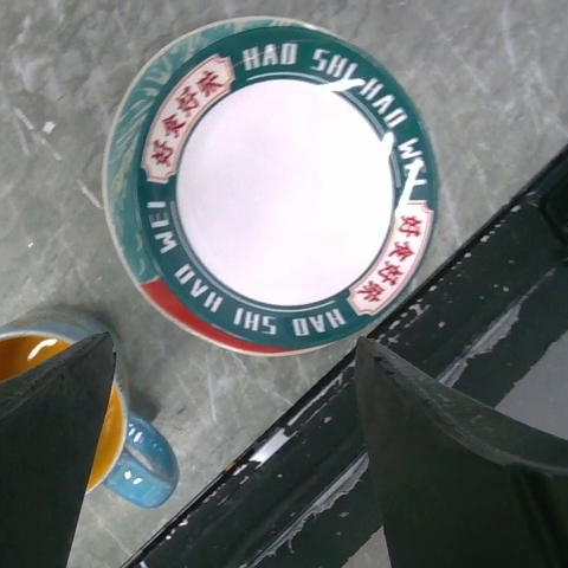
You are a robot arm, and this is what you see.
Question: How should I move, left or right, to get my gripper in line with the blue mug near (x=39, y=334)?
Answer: The blue mug near (x=39, y=334)? left.

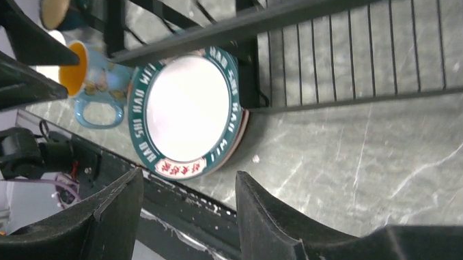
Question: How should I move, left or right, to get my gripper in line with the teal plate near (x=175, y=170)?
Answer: The teal plate near (x=175, y=170)? left.

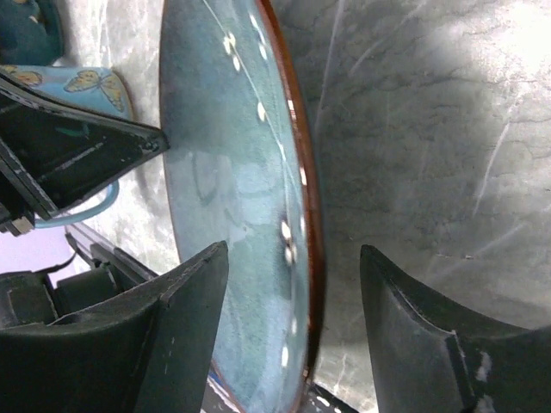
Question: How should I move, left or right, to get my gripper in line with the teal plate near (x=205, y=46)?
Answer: The teal plate near (x=205, y=46)? left.

